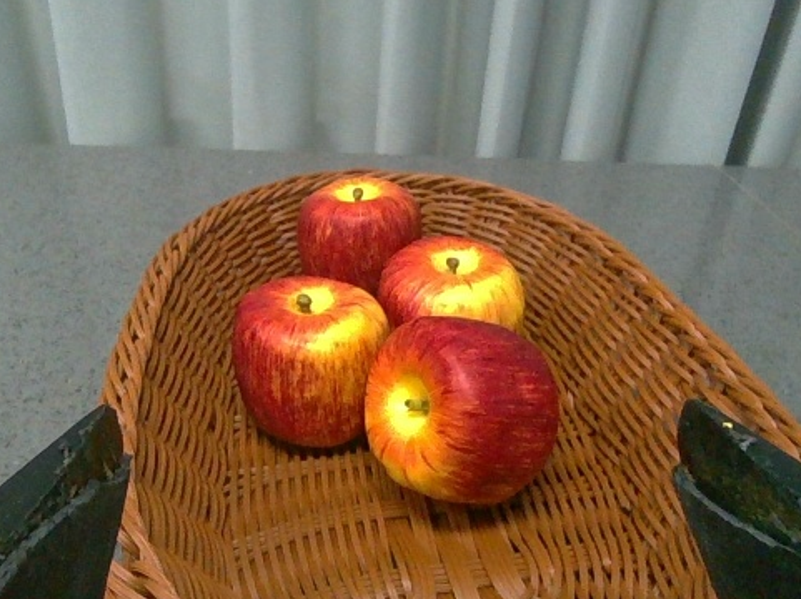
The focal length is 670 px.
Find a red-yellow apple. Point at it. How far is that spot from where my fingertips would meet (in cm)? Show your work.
Where the fingertips would meet: at (385, 413), depth: about 10.2 cm
Red-yellow apple: at (463, 391), depth: about 22.2 cm
Forward = object depth - fingertip depth = 22.2 - 10.2 = 12.0 cm
Right of the fingertips: about 3.7 cm
Down from the fingertips: about 1.8 cm
Straight-line distance = sqrt(forward^2 + right^2 + down^2) = sqrt(12.0^2 + 3.7^2 + 1.8^2) = 12.7 cm
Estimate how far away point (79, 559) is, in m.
0.08
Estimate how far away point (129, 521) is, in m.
0.19
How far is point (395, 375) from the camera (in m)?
0.25
